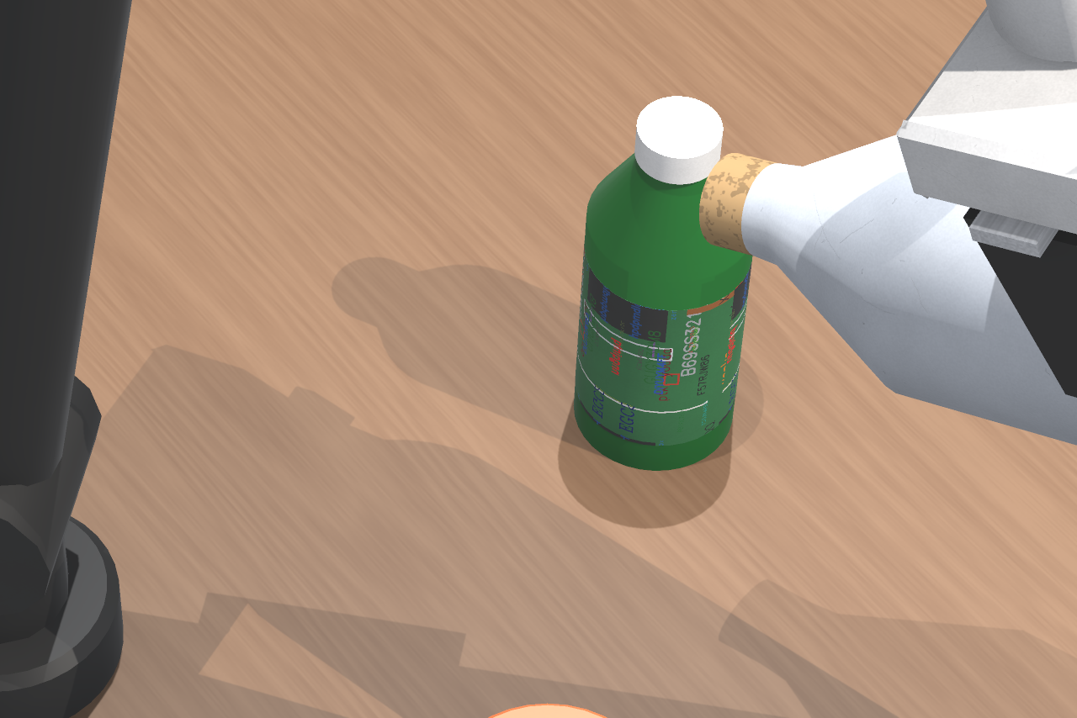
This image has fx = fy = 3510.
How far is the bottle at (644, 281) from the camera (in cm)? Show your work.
Actual size ≈ 6.0 cm
Edges: (582, 277), (748, 289)
Size in pixels = sqrt((748 - 582)^2 + (289 - 277)^2) = 166 px
Depth = focal length * actual size / size in pixels = 3510 * 6.0 / 166 = 126.9 cm
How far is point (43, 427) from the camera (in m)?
1.126
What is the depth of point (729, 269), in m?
1.237
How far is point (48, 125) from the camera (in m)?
1.005
